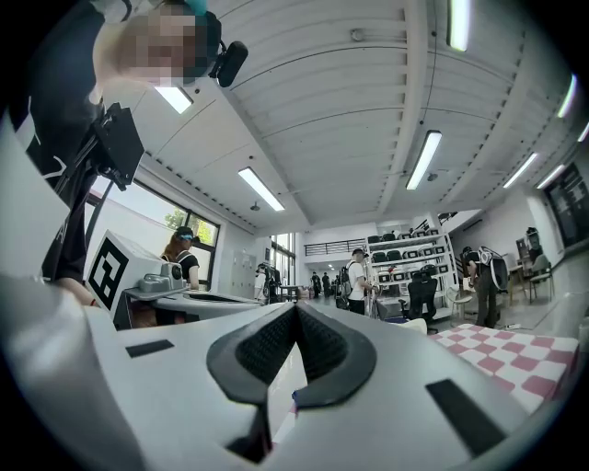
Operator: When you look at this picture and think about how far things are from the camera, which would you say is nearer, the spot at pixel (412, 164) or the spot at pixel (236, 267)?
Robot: I'd say the spot at pixel (412, 164).
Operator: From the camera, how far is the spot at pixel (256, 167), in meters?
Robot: It's about 2.17 metres away.
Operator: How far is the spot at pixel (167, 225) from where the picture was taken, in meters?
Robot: Roughly 2.28 metres.
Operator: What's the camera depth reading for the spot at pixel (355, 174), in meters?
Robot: It's 2.32 metres away.
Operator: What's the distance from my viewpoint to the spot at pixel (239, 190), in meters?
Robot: I'd estimate 2.75 metres.
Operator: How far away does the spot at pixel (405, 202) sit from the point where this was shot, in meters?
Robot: 3.03 metres or so.
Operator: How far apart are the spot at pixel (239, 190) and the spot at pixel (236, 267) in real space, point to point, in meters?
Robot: Somewhere around 1.73 metres.
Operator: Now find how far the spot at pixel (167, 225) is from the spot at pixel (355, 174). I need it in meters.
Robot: The distance is about 3.87 metres.
